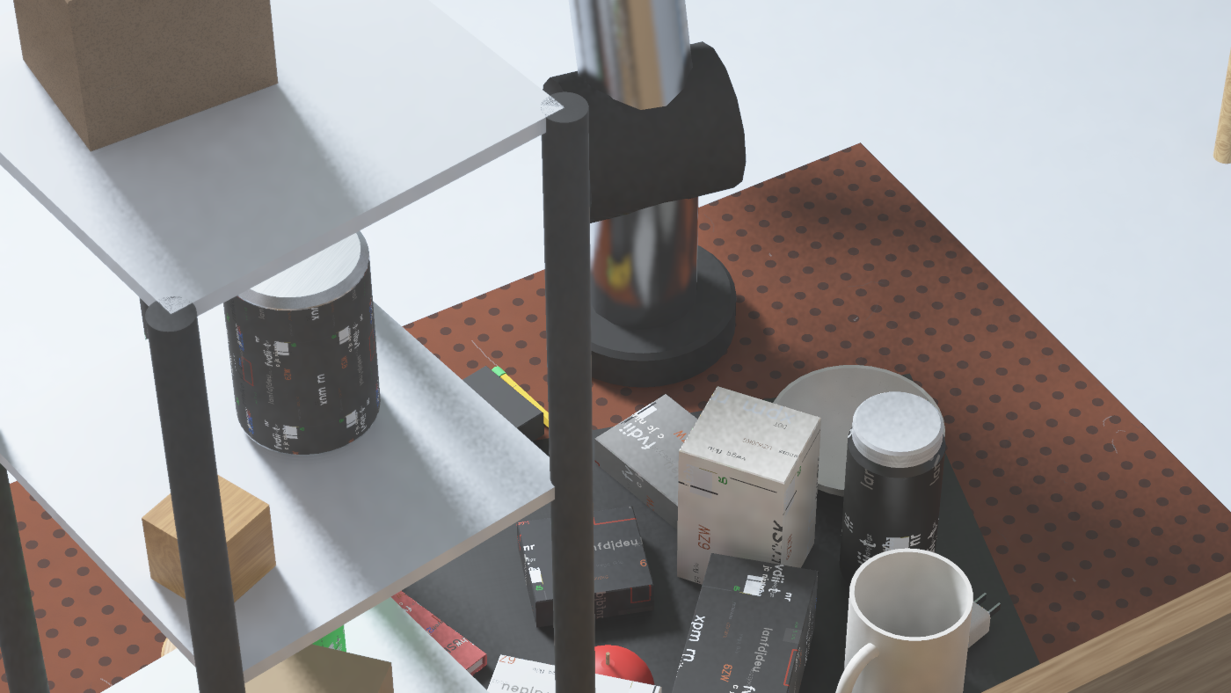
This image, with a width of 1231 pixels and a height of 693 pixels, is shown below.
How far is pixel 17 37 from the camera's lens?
1496 mm

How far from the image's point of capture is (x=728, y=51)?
398.0 centimetres

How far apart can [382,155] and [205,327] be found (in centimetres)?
30.3

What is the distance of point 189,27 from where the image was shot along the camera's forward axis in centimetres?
142.2

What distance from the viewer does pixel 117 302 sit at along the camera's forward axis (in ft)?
11.999

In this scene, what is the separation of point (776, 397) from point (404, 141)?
95.6 centimetres

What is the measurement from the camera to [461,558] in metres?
2.250

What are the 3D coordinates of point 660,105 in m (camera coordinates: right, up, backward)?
(0.031, 0.167, -2.240)

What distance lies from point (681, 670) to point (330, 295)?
0.611m

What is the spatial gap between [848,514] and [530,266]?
1.553 meters

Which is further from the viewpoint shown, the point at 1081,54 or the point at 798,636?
the point at 1081,54

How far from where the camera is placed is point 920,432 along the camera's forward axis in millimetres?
2131

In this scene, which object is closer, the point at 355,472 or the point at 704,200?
the point at 355,472

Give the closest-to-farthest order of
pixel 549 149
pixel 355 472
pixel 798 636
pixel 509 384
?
1. pixel 549 149
2. pixel 355 472
3. pixel 798 636
4. pixel 509 384

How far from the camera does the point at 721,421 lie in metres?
2.168

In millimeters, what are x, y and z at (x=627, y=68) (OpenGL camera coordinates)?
(8, 192, -2224)

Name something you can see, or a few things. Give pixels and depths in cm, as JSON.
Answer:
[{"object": "box", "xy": [746, 484], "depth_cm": 214.3}, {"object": "can", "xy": [307, 353], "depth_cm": 158.2}]

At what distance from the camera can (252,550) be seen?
5.116 feet
